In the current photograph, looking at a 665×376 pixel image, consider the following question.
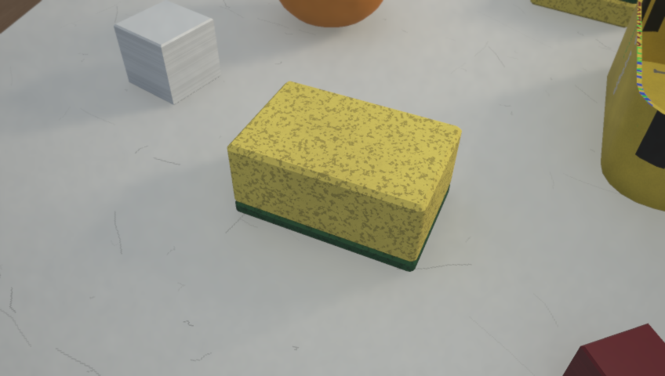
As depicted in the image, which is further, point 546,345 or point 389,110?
point 389,110

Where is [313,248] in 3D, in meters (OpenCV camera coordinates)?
(-0.009, 0.027, 0.252)

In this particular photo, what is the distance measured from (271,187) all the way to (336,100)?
0.053 metres

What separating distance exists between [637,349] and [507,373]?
0.149 ft

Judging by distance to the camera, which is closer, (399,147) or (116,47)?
(399,147)

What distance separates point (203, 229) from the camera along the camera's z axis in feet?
0.851

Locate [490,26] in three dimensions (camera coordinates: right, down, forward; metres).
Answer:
(0.111, -0.114, 0.401)

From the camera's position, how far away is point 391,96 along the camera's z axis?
33.7cm

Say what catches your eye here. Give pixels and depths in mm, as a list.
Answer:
- block [168, 51]: 306 mm

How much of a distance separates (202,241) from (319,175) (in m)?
0.066

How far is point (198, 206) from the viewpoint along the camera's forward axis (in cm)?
27.0

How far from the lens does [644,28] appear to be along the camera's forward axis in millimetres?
348

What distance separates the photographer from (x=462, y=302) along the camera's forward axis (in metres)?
0.233

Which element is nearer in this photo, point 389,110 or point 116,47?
point 389,110

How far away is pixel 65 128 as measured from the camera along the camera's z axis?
311 mm

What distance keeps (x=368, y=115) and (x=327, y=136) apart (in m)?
0.024

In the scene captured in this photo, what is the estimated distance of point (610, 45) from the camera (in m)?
0.384

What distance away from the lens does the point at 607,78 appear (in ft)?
1.156
